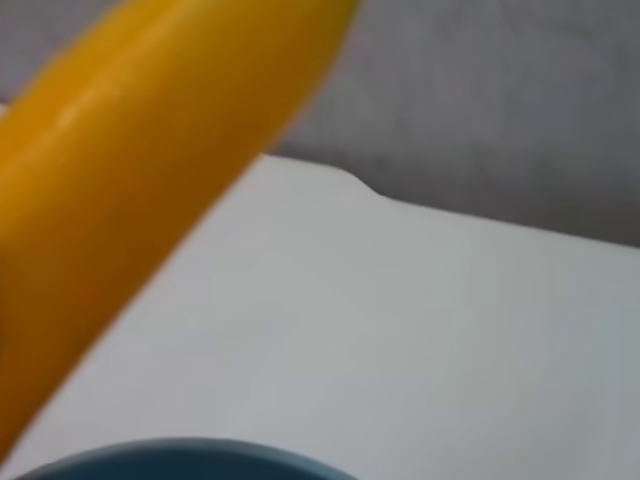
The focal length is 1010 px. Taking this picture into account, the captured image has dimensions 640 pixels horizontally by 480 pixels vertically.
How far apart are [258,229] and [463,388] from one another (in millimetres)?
185

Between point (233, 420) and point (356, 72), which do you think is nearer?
point (233, 420)

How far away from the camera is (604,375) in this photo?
1.471 ft

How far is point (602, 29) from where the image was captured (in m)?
0.523

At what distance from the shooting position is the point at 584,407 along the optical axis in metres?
0.432

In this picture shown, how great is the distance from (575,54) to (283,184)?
0.630 ft

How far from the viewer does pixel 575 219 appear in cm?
58.7

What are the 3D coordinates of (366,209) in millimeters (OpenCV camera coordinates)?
(27, -18, 594)

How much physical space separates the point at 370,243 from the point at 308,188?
3.08 inches

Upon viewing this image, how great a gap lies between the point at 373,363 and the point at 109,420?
12.3 centimetres

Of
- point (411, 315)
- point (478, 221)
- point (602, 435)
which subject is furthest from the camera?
point (478, 221)

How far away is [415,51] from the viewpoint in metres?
0.586

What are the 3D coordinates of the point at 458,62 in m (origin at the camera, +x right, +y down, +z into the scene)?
(0.078, -0.099, 0.575)

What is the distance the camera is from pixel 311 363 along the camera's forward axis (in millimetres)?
472

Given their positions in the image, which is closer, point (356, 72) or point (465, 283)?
point (465, 283)

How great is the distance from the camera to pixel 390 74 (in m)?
0.604

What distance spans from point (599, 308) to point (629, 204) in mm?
97

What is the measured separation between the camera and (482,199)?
0.614 m

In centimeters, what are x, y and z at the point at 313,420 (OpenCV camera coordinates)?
(-0.3, 7.9, 43.7)

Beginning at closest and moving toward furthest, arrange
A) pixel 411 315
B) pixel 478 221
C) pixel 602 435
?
pixel 602 435 → pixel 411 315 → pixel 478 221

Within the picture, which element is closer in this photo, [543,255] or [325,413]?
[325,413]

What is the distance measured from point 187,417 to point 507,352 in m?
0.149

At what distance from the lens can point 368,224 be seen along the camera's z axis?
0.579 m
